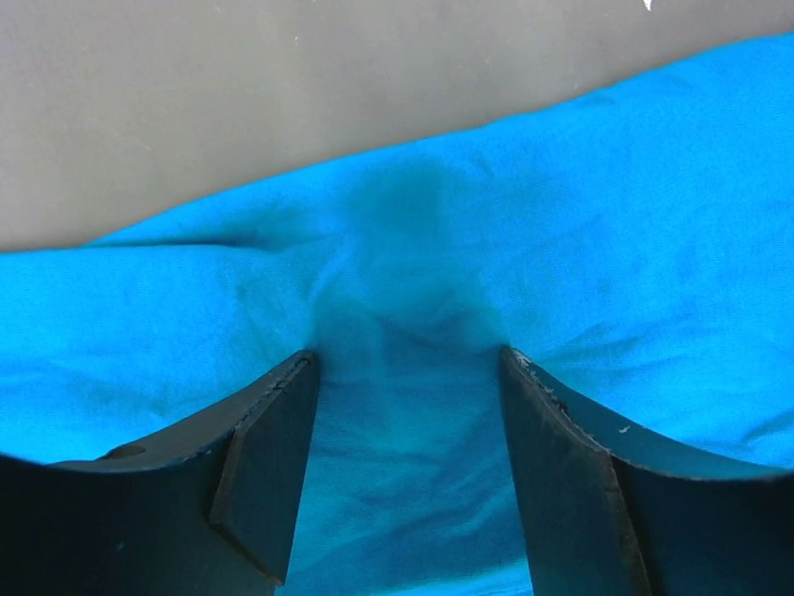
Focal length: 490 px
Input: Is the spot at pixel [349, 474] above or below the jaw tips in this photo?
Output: Below
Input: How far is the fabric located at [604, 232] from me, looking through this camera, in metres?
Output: 0.136 m
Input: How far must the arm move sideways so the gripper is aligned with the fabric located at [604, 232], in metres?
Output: Right: 0.056 m
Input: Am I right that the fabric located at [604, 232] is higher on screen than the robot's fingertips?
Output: Yes
